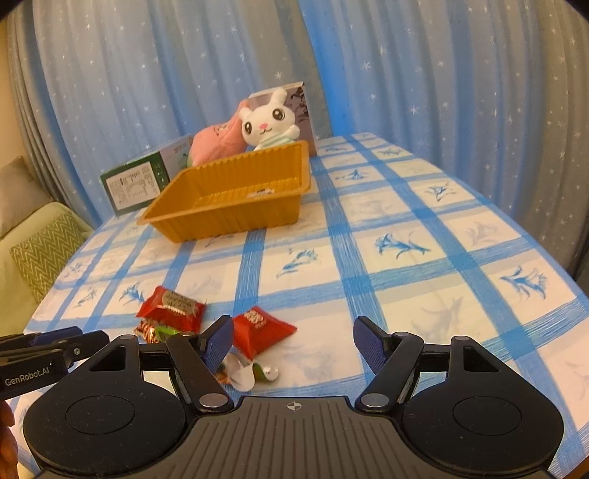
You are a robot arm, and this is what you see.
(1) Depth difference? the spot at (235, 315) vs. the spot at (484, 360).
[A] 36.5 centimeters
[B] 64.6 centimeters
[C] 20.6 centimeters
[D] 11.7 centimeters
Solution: [C]
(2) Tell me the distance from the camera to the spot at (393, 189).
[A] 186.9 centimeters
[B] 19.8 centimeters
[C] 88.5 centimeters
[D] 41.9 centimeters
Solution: [D]
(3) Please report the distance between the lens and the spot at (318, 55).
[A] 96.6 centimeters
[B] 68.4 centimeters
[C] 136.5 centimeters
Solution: [B]
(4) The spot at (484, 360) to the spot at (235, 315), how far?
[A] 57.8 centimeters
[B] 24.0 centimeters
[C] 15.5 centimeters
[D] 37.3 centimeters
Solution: [B]
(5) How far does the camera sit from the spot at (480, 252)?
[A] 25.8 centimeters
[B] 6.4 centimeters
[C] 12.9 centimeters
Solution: [A]
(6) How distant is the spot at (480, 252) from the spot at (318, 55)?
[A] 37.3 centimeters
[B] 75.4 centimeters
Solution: [B]
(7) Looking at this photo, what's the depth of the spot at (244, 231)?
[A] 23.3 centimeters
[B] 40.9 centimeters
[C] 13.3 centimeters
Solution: [B]
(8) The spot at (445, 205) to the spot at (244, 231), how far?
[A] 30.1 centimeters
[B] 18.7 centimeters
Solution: [A]
